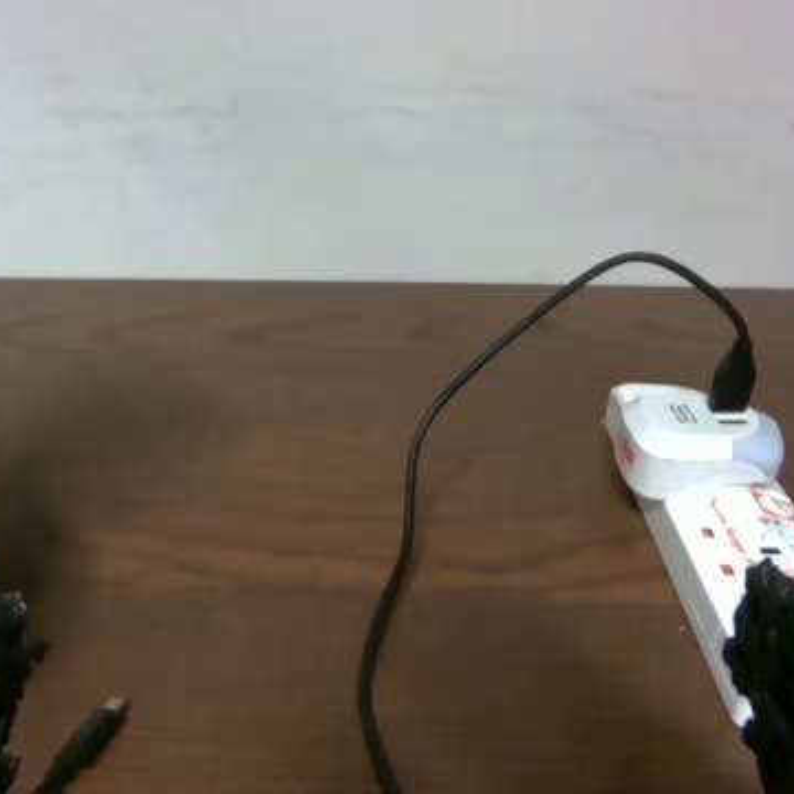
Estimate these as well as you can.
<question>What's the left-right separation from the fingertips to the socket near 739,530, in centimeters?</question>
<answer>16.0 right</answer>
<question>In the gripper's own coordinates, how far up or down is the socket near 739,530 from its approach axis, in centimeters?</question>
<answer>10.5 down</answer>
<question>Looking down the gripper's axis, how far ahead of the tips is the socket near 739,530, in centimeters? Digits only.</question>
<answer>17.7</answer>
